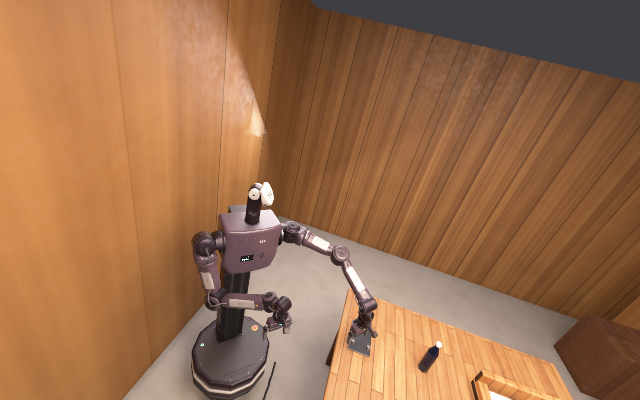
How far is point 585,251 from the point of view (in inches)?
120.54

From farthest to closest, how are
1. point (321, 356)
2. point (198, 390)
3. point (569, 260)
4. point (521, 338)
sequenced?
point (569, 260)
point (521, 338)
point (321, 356)
point (198, 390)

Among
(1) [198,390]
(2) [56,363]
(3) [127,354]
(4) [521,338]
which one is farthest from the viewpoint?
(4) [521,338]

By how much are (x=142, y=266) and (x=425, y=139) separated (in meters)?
2.874

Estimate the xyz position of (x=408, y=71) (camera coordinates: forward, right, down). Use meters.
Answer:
(2.786, 0.930, -1.350)

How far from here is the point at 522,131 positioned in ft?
9.003

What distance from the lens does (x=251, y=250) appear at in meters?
1.315

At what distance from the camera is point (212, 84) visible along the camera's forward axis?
1.549 meters

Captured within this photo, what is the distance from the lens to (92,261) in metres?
1.159

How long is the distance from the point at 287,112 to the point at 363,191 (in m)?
1.372

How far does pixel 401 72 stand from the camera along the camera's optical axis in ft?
9.206

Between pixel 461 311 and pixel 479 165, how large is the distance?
1687 mm

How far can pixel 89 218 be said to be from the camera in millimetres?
1082

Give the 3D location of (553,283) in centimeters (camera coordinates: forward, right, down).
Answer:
(331.0, 291.5, 104.2)

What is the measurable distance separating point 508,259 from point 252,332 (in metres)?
3.182

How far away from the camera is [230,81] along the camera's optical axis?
1.708m

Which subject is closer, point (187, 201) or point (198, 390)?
point (187, 201)

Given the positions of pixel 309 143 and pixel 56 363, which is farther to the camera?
pixel 309 143

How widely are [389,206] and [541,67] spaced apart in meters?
2.021

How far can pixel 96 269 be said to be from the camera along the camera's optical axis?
119.2 cm

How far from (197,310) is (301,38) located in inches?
106.98

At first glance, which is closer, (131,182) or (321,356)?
(131,182)

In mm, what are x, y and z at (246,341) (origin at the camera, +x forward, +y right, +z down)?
(1926, -534, 1028)
